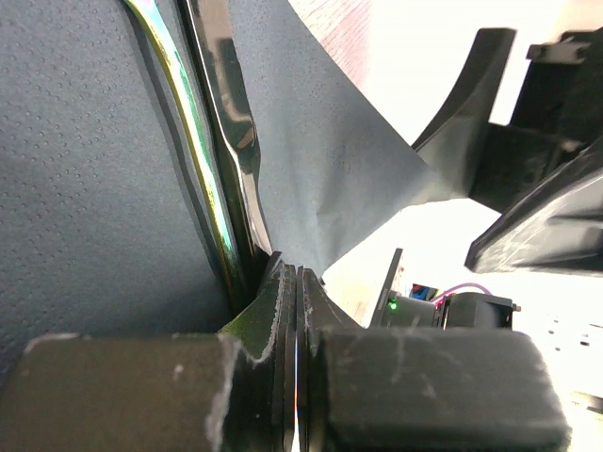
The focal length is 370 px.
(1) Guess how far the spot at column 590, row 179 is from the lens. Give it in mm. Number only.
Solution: 141
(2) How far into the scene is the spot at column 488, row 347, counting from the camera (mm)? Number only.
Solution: 33
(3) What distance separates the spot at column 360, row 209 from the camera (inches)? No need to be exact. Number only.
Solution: 8
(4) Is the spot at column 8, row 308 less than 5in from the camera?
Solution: yes
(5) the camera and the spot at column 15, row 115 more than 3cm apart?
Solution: yes
